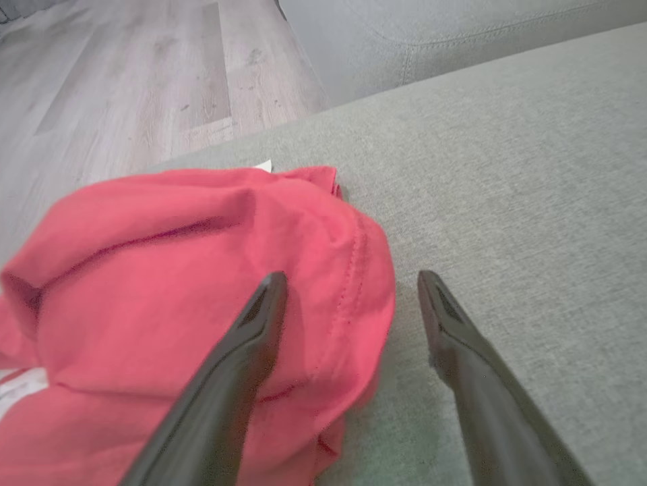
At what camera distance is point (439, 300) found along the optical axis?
0.282 feet

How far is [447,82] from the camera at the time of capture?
247mm

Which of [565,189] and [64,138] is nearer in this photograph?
[565,189]

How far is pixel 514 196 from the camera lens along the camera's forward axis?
0.158 metres

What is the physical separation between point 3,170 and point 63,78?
63.3 centimetres

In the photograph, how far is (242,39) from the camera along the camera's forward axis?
1.365 m

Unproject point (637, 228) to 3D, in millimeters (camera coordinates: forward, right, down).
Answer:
(131, 139, -7)

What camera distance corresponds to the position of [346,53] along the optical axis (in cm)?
50.1

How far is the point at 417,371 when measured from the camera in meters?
0.120

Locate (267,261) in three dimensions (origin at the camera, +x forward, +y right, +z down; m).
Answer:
(0.105, -0.017, 0.006)

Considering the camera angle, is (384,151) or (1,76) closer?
(384,151)

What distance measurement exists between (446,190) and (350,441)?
0.128 metres

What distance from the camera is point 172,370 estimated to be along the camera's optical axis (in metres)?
0.088

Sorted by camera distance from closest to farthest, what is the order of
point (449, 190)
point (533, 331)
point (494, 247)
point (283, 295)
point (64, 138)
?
point (283, 295)
point (533, 331)
point (494, 247)
point (449, 190)
point (64, 138)

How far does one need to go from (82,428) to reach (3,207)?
121.9 centimetres

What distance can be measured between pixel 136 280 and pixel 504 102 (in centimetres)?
23.3

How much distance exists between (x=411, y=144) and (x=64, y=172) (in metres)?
1.158

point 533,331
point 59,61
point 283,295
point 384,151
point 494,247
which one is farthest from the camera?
point 59,61

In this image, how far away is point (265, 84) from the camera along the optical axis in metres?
1.093

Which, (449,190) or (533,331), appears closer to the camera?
(533,331)

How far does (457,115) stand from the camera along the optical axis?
215 mm

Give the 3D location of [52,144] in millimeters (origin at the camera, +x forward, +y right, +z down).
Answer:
(1140, -888, -325)

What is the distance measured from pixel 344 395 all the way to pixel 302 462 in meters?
0.024
